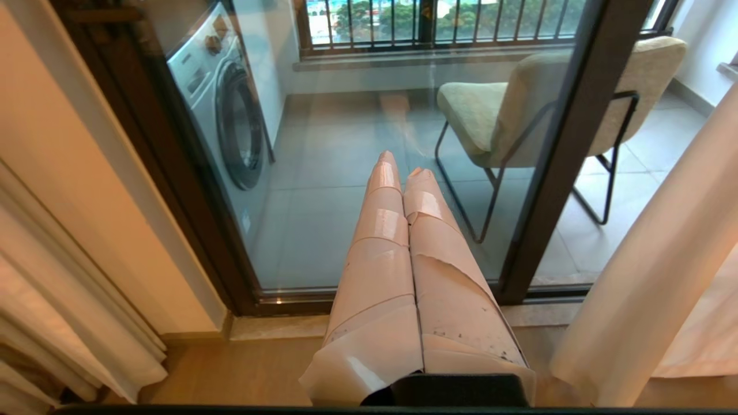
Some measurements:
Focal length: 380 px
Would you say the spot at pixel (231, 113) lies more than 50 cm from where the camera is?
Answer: yes
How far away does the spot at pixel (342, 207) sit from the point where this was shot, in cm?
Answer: It's 103.0 cm away.
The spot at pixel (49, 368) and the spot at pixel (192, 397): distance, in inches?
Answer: That's roughly 15.7 in.
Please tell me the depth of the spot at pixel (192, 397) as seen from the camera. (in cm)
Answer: That's 117.0 cm.
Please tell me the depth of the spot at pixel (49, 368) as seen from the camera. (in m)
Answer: It's 1.044 m away.
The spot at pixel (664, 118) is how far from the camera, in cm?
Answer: 203.4 cm.
